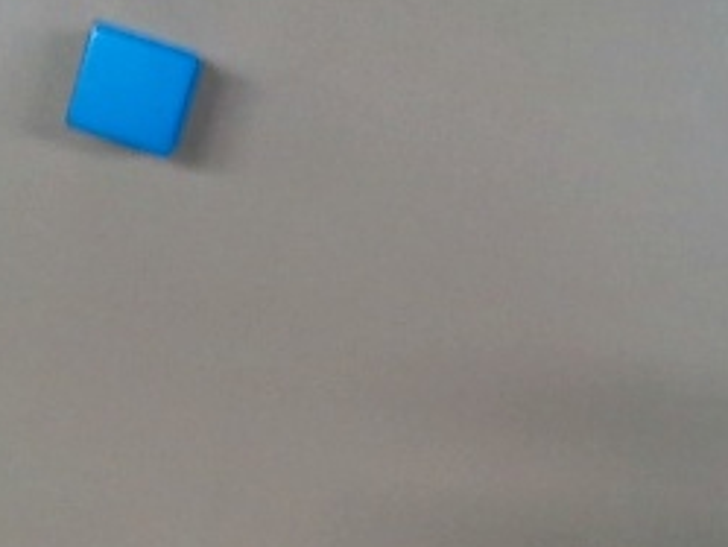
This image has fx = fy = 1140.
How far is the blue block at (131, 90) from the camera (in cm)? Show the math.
Actual span ≈ 5.0 cm
Edge pixels: (80, 73), (189, 109)
Span in pixels = √((189 − 80)² + (109 − 73)²) = 115 px
Distance = focal length × actual span ÷ span in pixels = 1140 × 5.0 ÷ 115 = 49.6 cm
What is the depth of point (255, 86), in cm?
56.0
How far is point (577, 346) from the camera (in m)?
0.58
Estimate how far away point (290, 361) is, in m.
0.58
